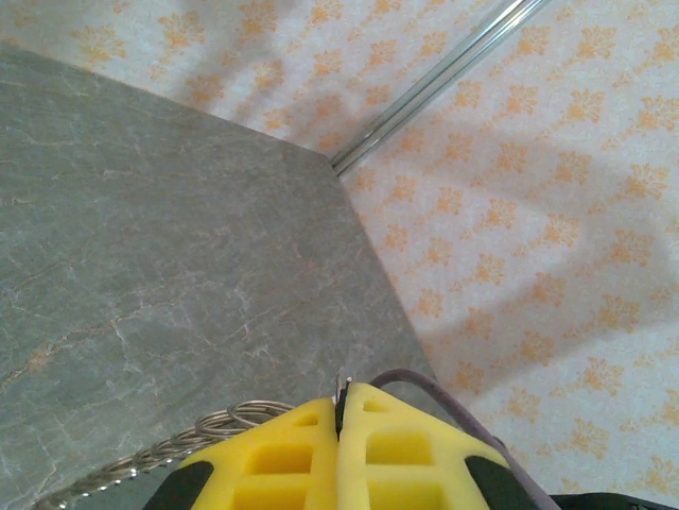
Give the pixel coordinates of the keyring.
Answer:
(218,424)

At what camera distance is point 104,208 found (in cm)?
40.4

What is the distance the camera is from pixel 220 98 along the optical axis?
611mm

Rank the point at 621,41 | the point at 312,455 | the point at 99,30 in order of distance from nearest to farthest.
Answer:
the point at 312,455
the point at 99,30
the point at 621,41

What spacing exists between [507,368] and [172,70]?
665 millimetres

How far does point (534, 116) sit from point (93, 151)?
629 millimetres

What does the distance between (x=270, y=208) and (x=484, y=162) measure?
377mm

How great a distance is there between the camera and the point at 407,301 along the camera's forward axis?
791 mm

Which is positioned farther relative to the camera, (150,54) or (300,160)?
(300,160)

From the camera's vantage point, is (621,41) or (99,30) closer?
(99,30)

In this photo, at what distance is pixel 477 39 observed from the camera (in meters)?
0.701

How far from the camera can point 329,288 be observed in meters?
0.611

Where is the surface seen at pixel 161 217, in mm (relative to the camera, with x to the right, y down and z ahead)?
(-187, -42, 452)

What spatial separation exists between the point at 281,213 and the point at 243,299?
0.620 feet

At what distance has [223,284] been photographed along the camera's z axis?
465 millimetres

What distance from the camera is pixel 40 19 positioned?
0.426 meters

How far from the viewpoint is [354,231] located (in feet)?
2.525

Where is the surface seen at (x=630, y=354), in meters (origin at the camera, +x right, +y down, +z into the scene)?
(0.416, 0.138, 0.580)
